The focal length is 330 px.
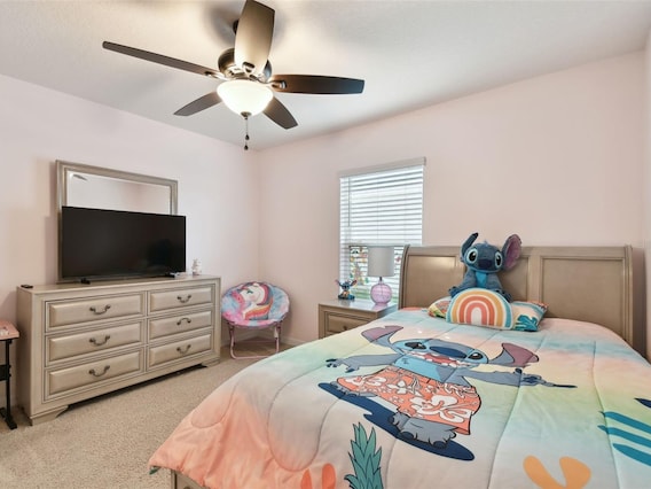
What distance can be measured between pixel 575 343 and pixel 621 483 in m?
1.22

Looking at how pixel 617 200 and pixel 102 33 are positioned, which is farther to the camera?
pixel 617 200

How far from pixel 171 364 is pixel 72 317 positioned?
957mm

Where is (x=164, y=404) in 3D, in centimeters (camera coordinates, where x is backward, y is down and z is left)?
(-251, 126, 127)

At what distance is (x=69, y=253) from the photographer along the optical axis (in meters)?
2.59

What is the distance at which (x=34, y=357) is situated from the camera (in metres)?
2.18

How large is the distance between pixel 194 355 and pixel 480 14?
11.3 ft

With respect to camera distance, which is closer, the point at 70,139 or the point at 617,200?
the point at 617,200

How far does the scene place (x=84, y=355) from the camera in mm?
2414

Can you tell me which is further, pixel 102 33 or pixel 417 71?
pixel 417 71

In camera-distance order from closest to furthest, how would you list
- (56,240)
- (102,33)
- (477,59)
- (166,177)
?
(102,33), (477,59), (56,240), (166,177)

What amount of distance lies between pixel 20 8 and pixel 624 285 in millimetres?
3905

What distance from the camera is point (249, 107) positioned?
1.87 m

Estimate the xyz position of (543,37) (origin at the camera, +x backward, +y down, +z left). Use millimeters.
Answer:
(-2039, -1257, -1321)

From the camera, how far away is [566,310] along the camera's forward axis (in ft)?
7.62

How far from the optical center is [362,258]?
3.57 meters

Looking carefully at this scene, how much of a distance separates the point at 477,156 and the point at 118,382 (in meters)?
3.54

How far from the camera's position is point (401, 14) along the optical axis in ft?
5.91

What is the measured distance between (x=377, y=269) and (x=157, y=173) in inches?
97.2

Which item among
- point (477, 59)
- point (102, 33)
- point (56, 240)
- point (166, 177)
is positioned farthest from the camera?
point (166, 177)

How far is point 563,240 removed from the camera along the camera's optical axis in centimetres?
245

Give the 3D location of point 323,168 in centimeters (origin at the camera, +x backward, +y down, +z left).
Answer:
(-382, -89, 3)

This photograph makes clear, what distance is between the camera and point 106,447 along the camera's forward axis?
1.96 meters
